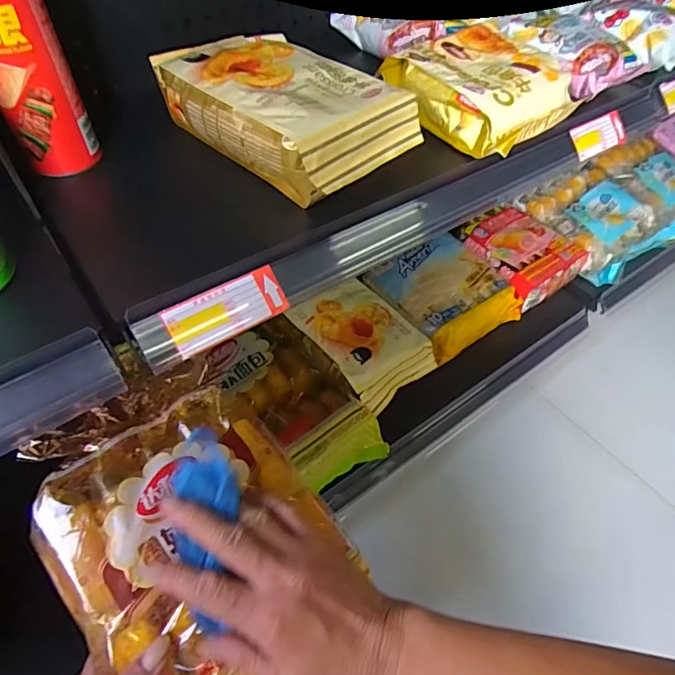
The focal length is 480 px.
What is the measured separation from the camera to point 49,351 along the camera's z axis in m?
0.31

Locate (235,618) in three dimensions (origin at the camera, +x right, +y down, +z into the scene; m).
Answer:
(-0.062, 0.171, 0.291)

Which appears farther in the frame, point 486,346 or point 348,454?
point 486,346

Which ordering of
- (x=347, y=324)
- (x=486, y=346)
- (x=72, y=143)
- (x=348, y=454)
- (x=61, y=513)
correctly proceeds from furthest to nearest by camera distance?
(x=486, y=346) → (x=347, y=324) → (x=348, y=454) → (x=72, y=143) → (x=61, y=513)

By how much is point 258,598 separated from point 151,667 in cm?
8.3

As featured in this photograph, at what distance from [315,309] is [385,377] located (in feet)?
0.47

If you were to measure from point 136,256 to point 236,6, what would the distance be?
0.33 metres

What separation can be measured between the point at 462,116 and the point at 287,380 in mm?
381

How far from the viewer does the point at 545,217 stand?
0.87m

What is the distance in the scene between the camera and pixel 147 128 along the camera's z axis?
52.5 cm

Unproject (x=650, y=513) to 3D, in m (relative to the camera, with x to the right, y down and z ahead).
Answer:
(0.442, 0.249, 0.677)

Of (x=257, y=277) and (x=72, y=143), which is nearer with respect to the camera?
(x=257, y=277)

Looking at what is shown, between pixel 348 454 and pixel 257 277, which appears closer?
pixel 257 277

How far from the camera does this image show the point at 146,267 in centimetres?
53.0

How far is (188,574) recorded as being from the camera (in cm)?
30.5

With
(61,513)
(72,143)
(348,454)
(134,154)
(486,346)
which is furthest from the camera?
(486,346)

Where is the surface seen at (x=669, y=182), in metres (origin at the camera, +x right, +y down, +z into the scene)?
(0.624, -0.292, 0.899)

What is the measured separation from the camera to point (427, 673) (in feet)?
0.93

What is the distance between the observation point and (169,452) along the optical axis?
363 millimetres

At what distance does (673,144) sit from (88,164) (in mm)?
1083

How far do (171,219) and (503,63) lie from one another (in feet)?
1.31

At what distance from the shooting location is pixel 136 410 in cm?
40.4

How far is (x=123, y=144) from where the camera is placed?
19.84 inches
